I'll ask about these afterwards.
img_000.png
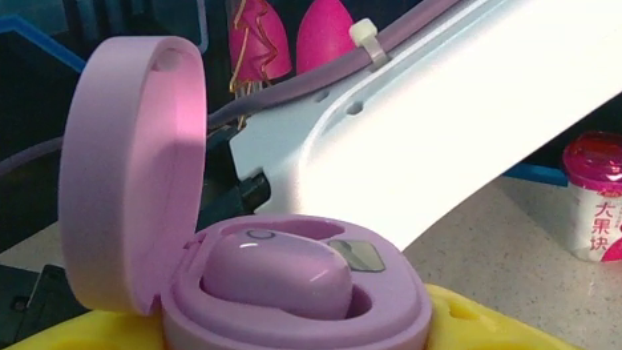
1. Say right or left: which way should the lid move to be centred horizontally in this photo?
right
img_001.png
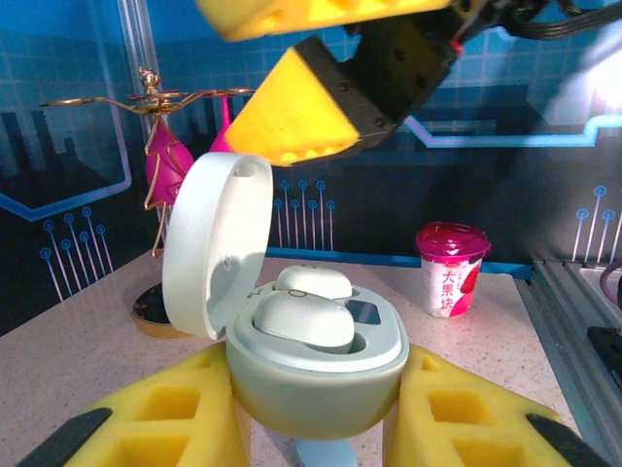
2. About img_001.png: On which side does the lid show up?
right
